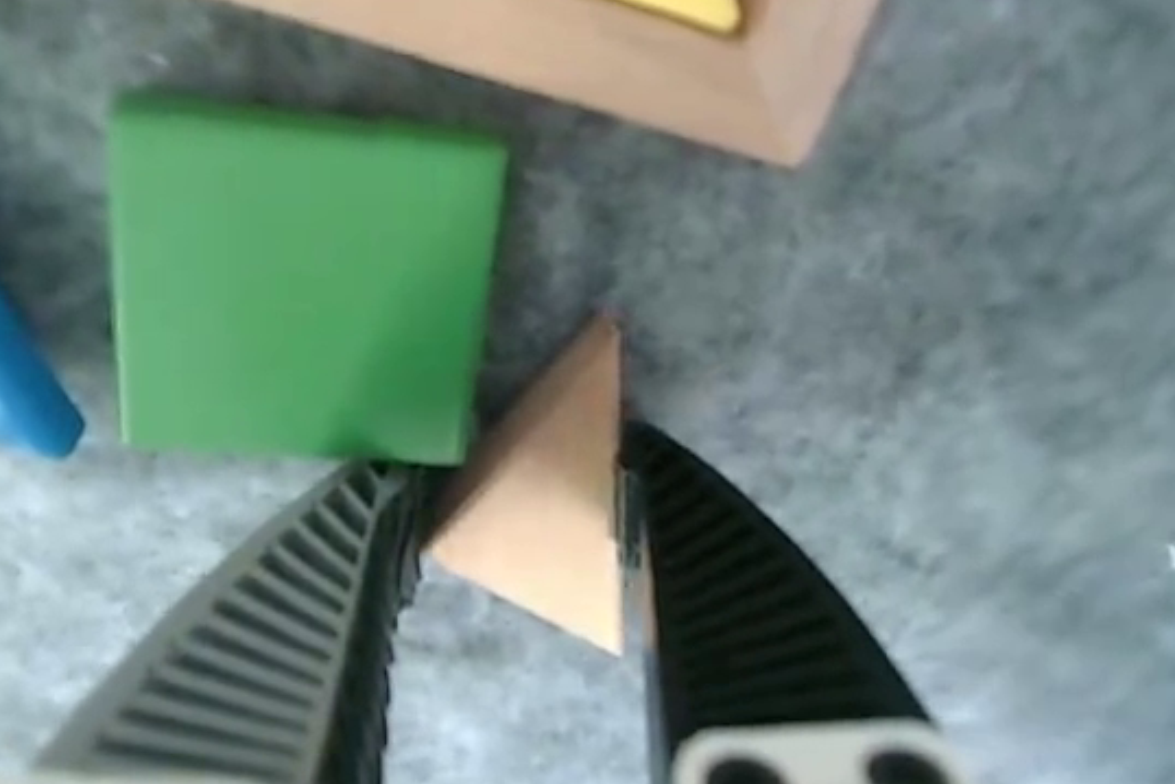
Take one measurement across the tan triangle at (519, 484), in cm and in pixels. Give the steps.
Physical size ≈ 2.1 cm
Edges: (448, 485), (618, 484)
Apparent size = √((618 - 448)² + (485 - 484)²) = 170 px
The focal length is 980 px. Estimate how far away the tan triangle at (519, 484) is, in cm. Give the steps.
Depth = focal length · physical size / apparent size = 980 · 2.1 / 170 = 12.1 cm
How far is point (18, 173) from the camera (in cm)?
10.0
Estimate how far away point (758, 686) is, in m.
0.08
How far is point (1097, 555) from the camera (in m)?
0.14
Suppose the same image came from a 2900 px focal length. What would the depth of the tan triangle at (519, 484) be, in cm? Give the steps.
Depth = focal length · physical size / apparent size = 2900 · 2.1 / 170 = 35.8 cm
